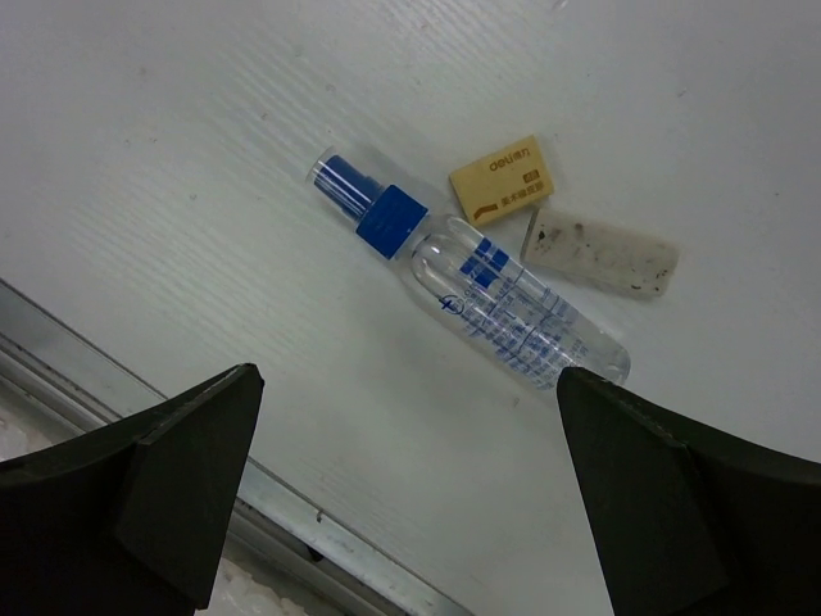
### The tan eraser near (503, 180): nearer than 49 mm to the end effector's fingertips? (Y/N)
N

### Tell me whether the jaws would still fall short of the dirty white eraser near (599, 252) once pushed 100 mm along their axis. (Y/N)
N

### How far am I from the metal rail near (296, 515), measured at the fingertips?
117 mm

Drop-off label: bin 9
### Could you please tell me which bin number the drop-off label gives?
The label gives bin 9.

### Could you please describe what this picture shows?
A clear spray bottle with a blue top lies on a white surface beside a tan eraser and a dirty whitish block, with two dark gripper fingers at the lower edge.

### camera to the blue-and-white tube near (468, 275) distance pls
175 mm

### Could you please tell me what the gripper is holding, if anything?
Nothing; it looks empty.

